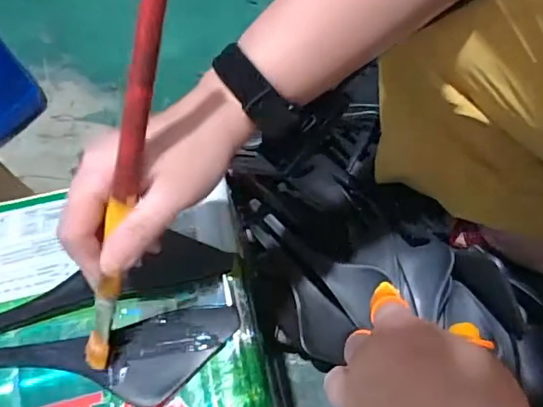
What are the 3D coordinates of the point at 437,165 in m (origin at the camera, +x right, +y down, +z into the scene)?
(0.166, -0.038, 0.499)

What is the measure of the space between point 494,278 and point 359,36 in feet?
1.332

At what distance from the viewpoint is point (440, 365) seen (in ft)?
0.674

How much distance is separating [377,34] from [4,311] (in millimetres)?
351

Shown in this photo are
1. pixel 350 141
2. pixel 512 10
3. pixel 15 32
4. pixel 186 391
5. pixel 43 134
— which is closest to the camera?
pixel 512 10

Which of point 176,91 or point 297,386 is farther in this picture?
point 176,91

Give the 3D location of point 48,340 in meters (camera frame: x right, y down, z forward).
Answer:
(-0.169, 0.105, 0.416)

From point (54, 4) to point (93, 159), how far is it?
770 millimetres

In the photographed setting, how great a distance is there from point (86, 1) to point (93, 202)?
2.608ft

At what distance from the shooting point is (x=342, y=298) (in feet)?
1.854

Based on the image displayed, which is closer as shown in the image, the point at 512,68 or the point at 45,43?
the point at 512,68

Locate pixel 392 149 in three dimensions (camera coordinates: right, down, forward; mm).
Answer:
(127, -57, 532)

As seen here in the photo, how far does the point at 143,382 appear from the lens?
388 millimetres

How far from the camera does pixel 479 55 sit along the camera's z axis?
347 mm

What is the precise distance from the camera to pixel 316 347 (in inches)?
21.84

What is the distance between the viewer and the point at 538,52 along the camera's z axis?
13.25 inches

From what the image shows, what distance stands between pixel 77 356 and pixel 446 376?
11.70 inches

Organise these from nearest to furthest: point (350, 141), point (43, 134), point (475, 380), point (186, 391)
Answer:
point (475, 380), point (186, 391), point (350, 141), point (43, 134)

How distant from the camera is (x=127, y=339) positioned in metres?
0.397

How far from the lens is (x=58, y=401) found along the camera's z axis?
1.308 ft

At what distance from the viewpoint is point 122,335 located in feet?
1.306

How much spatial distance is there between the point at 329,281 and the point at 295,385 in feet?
0.458

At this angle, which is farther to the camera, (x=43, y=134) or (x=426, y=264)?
(x=43, y=134)
